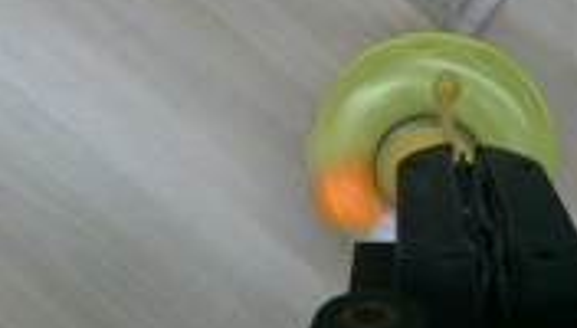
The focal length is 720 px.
| deeper object, the spot at pixel 191,24 vs the spot at pixel 516,234 | The spot at pixel 191,24 |
| closer to camera (the spot at pixel 499,231 vs the spot at pixel 254,34) | The spot at pixel 499,231 |
| depth reading for the spot at pixel 103,83 | 331 mm |
| the spot at pixel 191,24 to the spot at pixel 516,234 straight line | 258 mm |
| more distant of the spot at pixel 93,83 / the spot at pixel 463,250 | The spot at pixel 93,83 |
